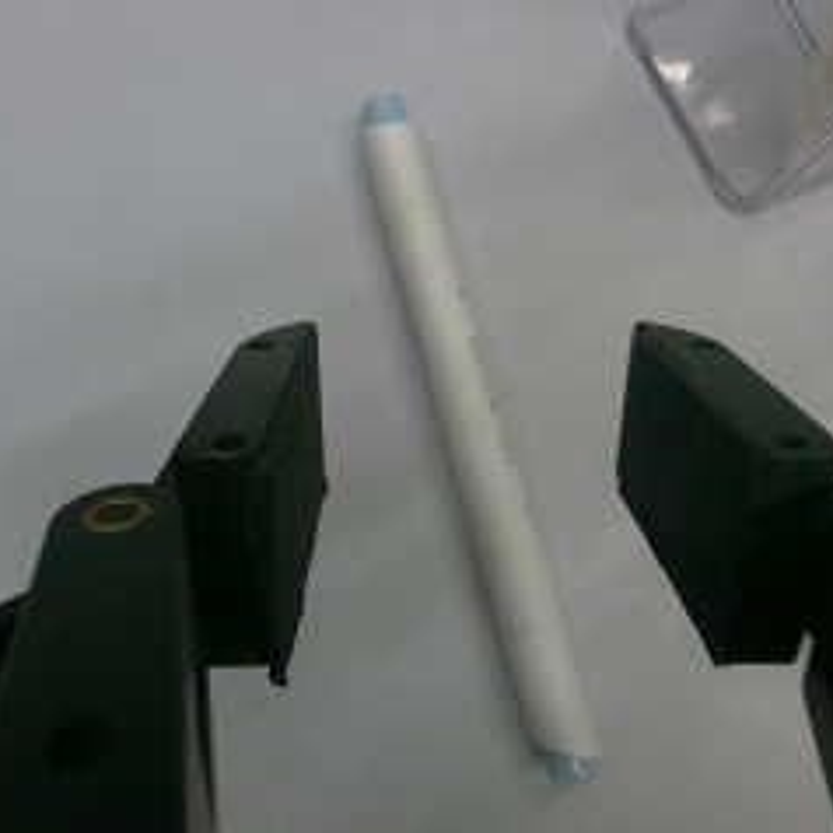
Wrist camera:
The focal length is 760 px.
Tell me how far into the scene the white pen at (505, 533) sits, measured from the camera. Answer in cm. 15.3 cm
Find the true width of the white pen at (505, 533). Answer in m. 0.012 m
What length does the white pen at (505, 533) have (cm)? 14.7 cm
